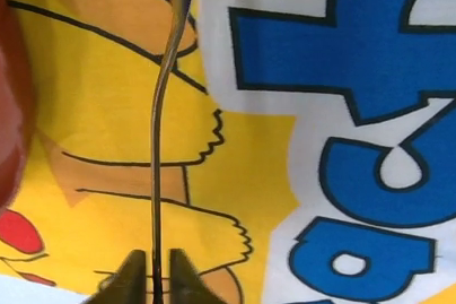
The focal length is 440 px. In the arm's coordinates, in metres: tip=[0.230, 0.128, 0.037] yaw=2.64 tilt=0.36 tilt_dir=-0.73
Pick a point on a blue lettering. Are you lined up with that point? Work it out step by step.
Blue lettering: pixel (371, 35)
Where the gripper would land: (179, 209)
Gap right in the image ≈ 0.044 m
Gap up in the image ≈ 0.076 m
Image right, in the arm's axes = (cos(yaw), sin(yaw)) = (cos(2.64), sin(2.64)) = (-0.877, 0.481)
Image up, in the arm's axes = (-sin(yaw), cos(yaw)) = (-0.481, -0.877)
Move = gap right · image right + gap up · image up = 0.044 · (-0.877, 0.481) + 0.076 · (-0.481, -0.877) = (-0.075, -0.045) m
Goal = tip + move = (0.230, 0.128) + (-0.075, -0.045) = (0.155, 0.083) m
Length of the move = √((-0.075)² + (-0.045)²) = 0.087 m
Lined up (within 0.02 m)? 0.087 ≥ 0.02, so no
